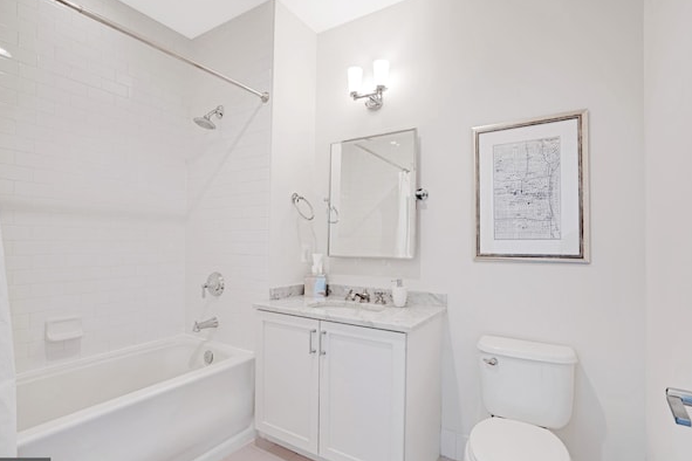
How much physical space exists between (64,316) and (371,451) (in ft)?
6.34

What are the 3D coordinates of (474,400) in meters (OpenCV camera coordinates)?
(0.72, 0.95, 1.88)

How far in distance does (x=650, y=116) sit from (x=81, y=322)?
3.19 meters

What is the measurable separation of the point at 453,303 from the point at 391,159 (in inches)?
38.3

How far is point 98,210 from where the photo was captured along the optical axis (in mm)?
2215

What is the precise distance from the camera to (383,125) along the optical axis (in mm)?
2276

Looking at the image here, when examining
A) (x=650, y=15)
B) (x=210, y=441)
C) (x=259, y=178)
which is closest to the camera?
(x=650, y=15)

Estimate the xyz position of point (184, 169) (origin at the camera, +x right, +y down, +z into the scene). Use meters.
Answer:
(-1.31, -0.49, 2.74)

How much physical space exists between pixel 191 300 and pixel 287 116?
159cm

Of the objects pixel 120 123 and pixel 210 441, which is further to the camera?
pixel 120 123

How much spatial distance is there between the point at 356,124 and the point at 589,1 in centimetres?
138

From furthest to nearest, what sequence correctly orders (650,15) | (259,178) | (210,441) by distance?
(259,178) → (210,441) → (650,15)

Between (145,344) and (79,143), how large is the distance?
4.63ft

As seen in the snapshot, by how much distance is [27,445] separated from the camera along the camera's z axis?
122 cm

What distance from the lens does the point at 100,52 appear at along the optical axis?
224 cm

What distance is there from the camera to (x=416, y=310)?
190 cm

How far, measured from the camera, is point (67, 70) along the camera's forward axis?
208 cm

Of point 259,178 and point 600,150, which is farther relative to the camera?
point 259,178

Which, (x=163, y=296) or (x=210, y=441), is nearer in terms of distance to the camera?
(x=210, y=441)

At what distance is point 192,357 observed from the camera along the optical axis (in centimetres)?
247

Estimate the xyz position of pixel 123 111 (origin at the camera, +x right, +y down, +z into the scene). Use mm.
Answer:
(-1544, -823, 2354)

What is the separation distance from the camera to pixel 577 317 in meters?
1.65

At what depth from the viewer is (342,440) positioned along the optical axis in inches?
67.1
